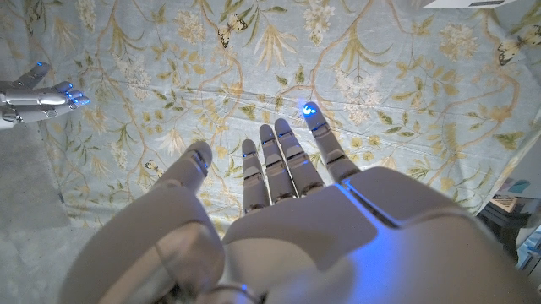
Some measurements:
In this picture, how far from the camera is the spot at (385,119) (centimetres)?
51.8 centimetres
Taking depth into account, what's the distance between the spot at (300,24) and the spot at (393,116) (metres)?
0.335 metres
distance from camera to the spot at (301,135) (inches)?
22.4 inches
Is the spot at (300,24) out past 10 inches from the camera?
yes
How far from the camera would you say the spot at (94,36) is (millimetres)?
584 millimetres
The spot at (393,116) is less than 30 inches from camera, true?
yes
